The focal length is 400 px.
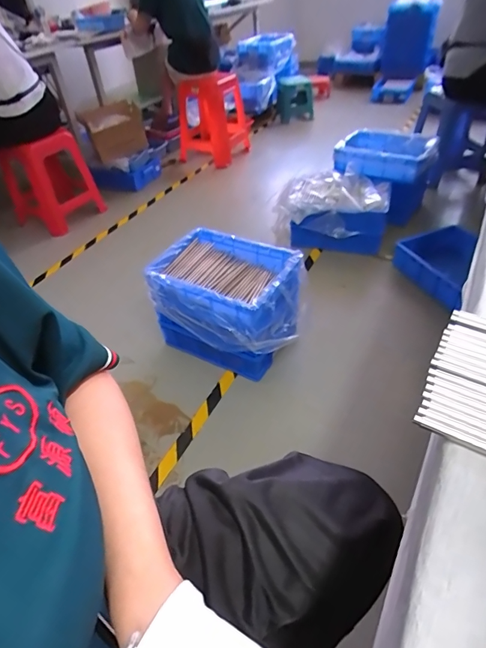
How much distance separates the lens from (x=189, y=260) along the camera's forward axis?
4.230 ft

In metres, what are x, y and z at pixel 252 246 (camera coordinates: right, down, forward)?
(0.031, -0.244, 1.248)

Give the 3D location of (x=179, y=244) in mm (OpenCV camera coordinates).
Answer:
(-205, -255, 1271)

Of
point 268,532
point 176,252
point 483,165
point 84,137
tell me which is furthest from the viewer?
point 84,137

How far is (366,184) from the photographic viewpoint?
62.09 inches

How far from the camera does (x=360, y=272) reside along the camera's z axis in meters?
1.589

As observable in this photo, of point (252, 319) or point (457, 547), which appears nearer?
point (457, 547)

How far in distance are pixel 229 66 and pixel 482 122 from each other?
1.404 meters

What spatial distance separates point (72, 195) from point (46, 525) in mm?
1976

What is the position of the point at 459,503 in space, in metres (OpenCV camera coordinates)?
(0.132, 0.109, 0.242)

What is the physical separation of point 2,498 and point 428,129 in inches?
82.34

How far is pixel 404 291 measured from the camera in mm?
1411

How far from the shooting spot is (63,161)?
5.958 feet

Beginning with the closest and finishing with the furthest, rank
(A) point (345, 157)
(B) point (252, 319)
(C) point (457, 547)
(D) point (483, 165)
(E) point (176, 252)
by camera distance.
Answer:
1. (C) point (457, 547)
2. (B) point (252, 319)
3. (E) point (176, 252)
4. (A) point (345, 157)
5. (D) point (483, 165)

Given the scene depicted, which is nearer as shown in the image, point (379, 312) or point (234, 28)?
point (379, 312)

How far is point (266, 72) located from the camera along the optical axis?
7.256ft

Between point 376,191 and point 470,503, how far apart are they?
4.767 ft

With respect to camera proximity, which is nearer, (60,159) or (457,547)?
(457,547)

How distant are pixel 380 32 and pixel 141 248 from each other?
154.8cm

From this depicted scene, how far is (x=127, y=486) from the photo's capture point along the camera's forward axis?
25.7cm

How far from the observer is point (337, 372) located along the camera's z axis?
4.390 feet

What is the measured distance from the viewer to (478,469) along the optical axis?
25.7 centimetres

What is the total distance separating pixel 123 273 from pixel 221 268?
105.5cm
